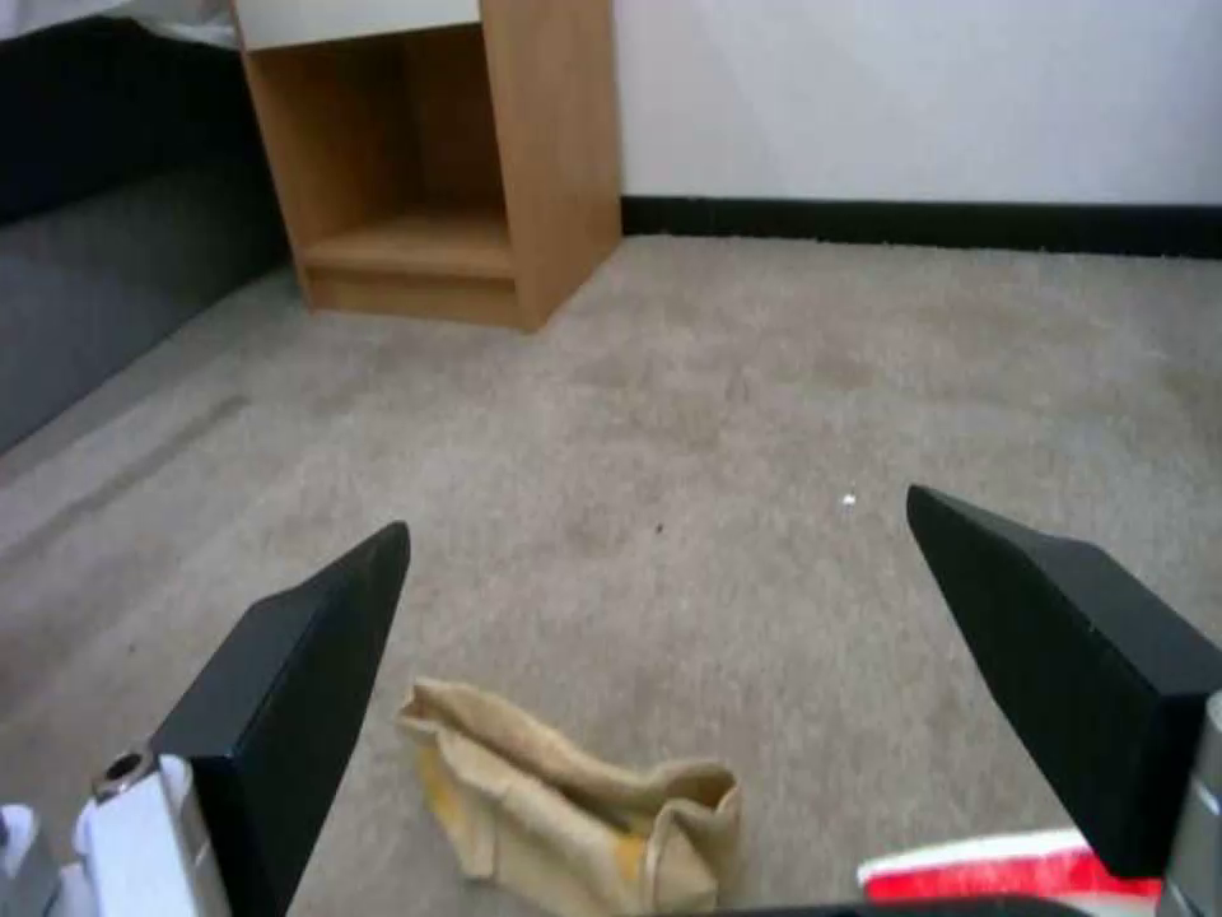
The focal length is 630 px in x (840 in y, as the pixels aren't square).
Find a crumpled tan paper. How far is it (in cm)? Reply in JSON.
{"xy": [573, 817], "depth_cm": 29.0}
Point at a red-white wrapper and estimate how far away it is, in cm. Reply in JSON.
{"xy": [1007, 866], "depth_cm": 27.9}
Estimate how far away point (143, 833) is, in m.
0.064
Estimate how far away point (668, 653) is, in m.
0.417
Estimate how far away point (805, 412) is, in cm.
60.6
